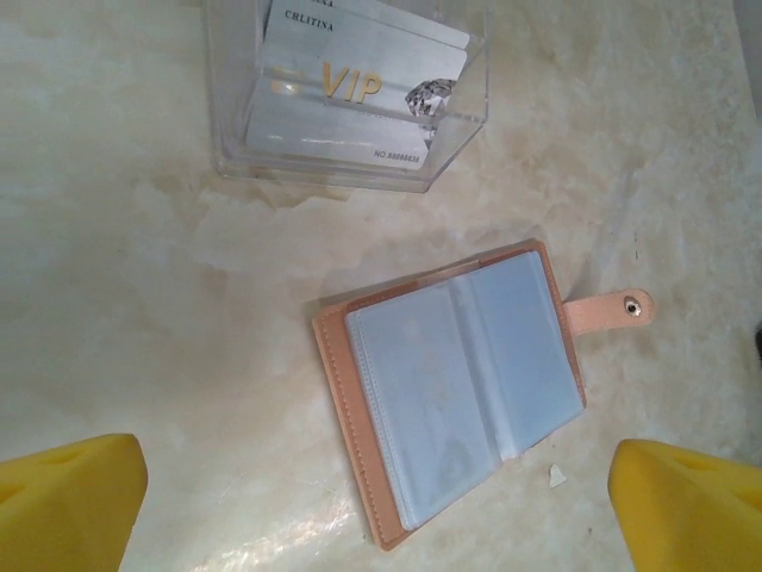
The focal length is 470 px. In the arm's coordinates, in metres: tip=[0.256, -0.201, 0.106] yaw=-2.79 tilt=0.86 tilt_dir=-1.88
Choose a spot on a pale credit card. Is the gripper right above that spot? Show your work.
Pale credit card: at (345, 60)
Going straight down, the gripper lands at: (227, 423)
Error right in the picture: about 0.022 m
Error up in the picture: about 0.132 m
Picture right, in the arm's axes = (cos(yaw), sin(yaw)) = (cos(-2.79), sin(-2.79)) = (-0.939, -0.344)
Picture up, in the arm's axes = (-sin(yaw), cos(yaw)) = (0.344, -0.939)
Move = error right * picture right + error up * picture up = 0.022 * (-0.939, -0.344) + 0.132 * (0.344, -0.939) = (0.025, -0.132) m
New position = tip + move = (0.256, -0.201) + (0.025, -0.132) = (0.281, -0.333) m
Length of the move = sqrt(0.025^2 + (-0.132)^2) = 0.134 m
Lined up (within 0.02 m)? 0.134 >= 0.02, so no
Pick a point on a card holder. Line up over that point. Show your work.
Card holder: at (454, 370)
Going straight down, the gripper lands at: (227, 423)
Error right in the picture: about 0.102 m
Error up in the picture: about 0.021 m
Picture right, in the arm's axes = (cos(yaw), sin(yaw)) = (cos(-2.79), sin(-2.79)) = (-0.939, -0.344)
Picture up, in the arm's axes = (-sin(yaw), cos(yaw)) = (0.344, -0.939)
Move = error right * picture right + error up * picture up = 0.102 * (-0.939, -0.344) + 0.021 * (0.344, -0.939) = (-0.089, -0.055) m
New position = tip + move = (0.256, -0.201) + (-0.089, -0.055) = (0.167, -0.256) m
Length of the move = sqrt((-0.089)^2 + (-0.055)^2) = 0.105 m
Lined up before the move (within 0.02 m)? 0.105 >= 0.02, so no
